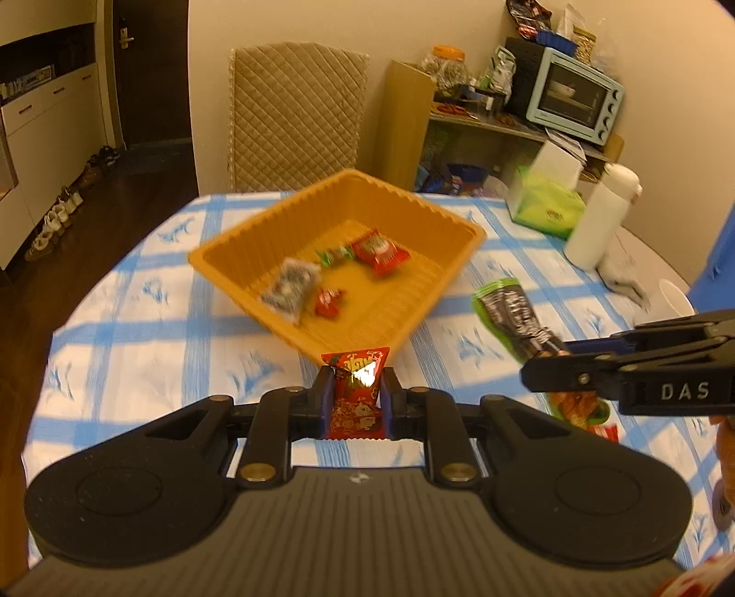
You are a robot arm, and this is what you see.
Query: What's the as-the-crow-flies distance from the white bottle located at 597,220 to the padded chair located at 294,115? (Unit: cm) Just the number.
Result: 89.1
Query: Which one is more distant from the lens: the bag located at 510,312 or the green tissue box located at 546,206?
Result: green tissue box
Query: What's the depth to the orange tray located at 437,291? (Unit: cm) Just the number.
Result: 30.5
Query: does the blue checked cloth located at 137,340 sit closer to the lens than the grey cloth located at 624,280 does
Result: yes
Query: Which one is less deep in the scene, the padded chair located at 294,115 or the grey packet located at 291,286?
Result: grey packet
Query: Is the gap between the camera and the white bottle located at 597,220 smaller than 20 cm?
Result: no
